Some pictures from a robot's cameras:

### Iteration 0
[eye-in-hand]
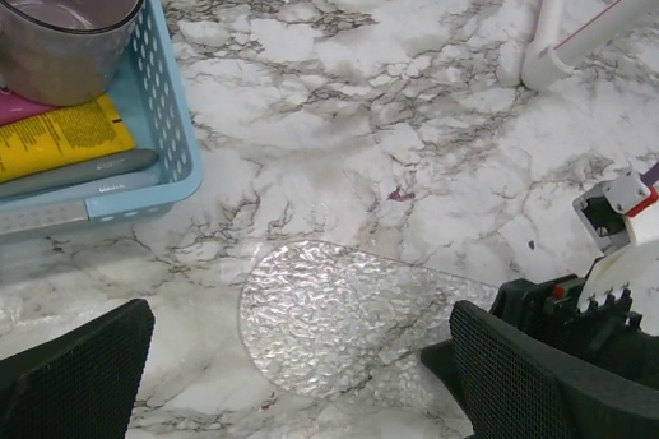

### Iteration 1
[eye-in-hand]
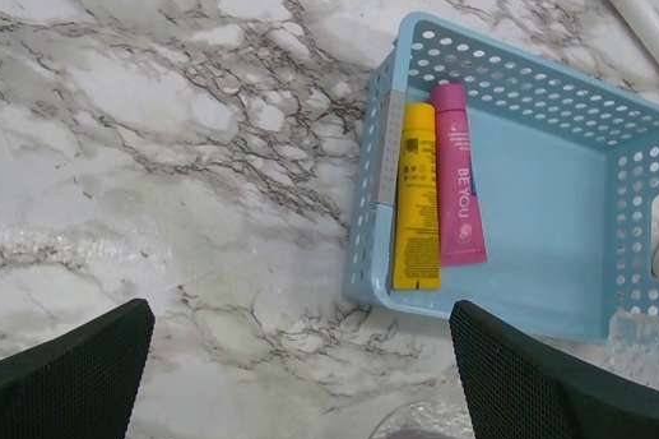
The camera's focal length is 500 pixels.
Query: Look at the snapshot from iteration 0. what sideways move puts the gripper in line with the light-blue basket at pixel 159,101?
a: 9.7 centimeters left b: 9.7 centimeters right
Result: a
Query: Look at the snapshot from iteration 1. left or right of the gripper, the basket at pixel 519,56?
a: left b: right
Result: b
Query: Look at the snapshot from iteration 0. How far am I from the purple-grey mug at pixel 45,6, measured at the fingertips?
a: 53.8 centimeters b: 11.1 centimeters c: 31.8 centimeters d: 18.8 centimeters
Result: c
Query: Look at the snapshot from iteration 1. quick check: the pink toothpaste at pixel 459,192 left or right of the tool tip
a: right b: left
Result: a
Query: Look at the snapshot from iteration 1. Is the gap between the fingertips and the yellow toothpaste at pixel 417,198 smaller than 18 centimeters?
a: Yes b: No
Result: b
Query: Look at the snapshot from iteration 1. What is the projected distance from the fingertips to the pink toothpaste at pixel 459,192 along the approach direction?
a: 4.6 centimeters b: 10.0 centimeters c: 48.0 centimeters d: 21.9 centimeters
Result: d
